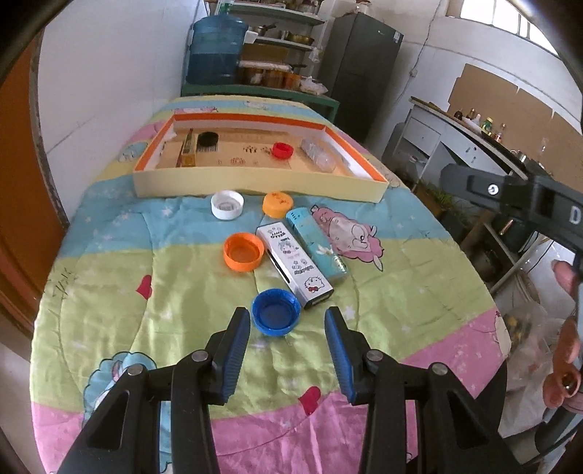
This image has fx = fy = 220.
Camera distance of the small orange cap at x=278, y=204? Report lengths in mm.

207 millimetres

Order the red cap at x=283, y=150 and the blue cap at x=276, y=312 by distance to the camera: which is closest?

the blue cap

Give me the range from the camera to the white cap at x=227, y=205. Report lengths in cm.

20.4 centimetres

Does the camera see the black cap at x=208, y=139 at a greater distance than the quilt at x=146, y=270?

yes

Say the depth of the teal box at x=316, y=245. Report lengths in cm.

18.4 centimetres

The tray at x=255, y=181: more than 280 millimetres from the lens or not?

no

